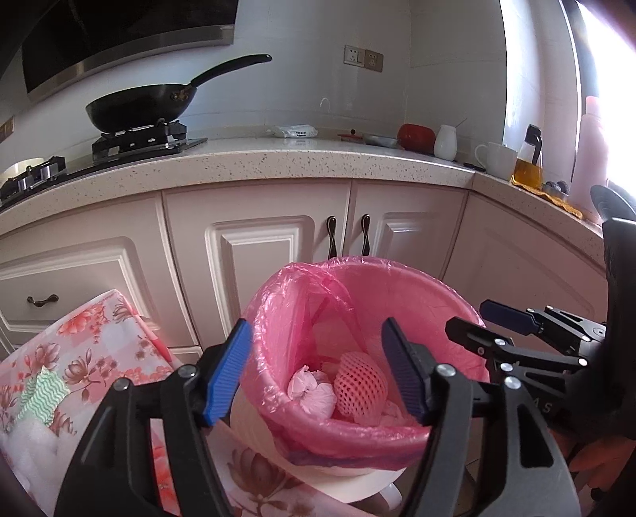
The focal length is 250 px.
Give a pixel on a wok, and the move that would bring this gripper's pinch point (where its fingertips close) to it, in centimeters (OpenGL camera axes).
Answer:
[139,107], offset (-36.8, 35.4, -20.2)

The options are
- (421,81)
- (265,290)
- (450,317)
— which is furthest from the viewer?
(421,81)

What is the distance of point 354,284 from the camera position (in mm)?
311

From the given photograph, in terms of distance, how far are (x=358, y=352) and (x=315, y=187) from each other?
264 millimetres

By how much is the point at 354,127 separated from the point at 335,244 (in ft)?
2.21

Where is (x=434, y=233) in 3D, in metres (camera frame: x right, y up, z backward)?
(0.257, 0.062, -0.492)

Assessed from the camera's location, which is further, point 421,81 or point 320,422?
point 421,81

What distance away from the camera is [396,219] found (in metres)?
0.44

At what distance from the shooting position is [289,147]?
0.33 m

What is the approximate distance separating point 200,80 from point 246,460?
0.60m

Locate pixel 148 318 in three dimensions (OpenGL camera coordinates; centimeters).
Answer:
(-31.7, -10.7, -37.4)

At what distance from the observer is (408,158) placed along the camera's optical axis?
1.198 ft

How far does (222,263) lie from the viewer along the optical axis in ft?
1.24

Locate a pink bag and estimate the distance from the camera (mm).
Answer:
(417, 302), 297 mm

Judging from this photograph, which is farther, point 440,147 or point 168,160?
point 440,147

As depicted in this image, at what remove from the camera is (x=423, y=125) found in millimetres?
797

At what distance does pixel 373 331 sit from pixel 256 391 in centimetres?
23.5

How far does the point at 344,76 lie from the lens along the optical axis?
28.87 inches

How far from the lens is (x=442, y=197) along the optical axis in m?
0.44

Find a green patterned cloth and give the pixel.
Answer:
[42,392]

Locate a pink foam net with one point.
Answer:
(360, 384)

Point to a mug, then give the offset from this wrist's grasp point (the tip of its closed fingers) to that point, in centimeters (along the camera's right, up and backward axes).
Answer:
(495, 159), offset (45.2, 29.2, -32.7)

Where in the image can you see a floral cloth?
(92,350)
